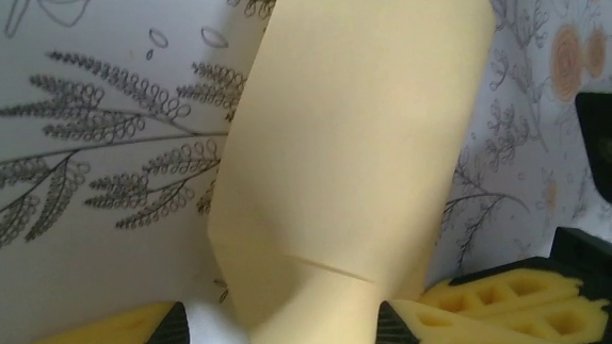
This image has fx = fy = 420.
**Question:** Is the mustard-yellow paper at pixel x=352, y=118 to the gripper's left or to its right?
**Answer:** Looks like right.

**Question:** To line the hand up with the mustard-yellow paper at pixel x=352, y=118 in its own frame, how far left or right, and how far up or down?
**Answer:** It's 1.9 cm to the right and 3.4 cm up.

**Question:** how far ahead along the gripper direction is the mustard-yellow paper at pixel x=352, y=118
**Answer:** That'd be 3.9 cm.

